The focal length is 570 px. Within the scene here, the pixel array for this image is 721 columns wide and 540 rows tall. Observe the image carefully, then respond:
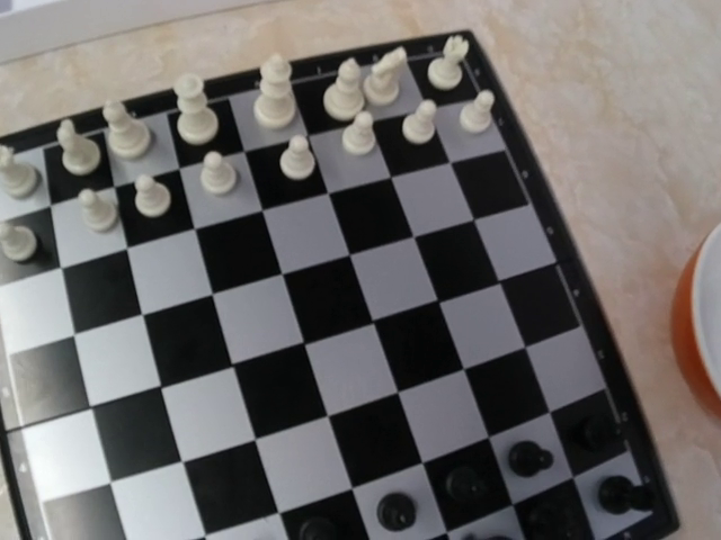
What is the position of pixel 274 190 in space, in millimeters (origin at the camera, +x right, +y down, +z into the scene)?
(-37, -37, 262)

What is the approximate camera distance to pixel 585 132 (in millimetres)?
315

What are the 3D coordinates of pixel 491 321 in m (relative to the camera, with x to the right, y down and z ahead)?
(0.062, 0.023, 0.257)

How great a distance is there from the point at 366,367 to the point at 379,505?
0.191 feet

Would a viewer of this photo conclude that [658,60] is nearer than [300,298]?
No

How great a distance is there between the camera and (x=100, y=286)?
0.240 m

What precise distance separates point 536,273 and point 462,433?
0.276ft

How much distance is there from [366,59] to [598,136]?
142 millimetres

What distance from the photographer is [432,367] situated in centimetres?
24.8

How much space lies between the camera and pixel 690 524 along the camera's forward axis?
0.840ft

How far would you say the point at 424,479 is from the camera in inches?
9.17

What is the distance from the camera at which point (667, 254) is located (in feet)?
0.981

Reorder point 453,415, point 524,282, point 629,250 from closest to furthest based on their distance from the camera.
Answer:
point 453,415 < point 524,282 < point 629,250

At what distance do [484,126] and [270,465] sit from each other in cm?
19.1

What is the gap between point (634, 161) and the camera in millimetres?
314

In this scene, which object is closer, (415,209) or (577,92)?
(415,209)

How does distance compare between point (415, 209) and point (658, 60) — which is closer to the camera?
point (415, 209)

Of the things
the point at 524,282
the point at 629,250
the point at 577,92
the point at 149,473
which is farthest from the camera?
the point at 577,92

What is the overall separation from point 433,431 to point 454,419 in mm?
11

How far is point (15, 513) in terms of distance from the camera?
209 millimetres

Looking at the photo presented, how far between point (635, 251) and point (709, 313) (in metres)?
0.052

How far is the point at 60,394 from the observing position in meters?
0.225

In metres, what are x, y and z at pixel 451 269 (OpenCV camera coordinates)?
(0.044, 0.000, 0.262)
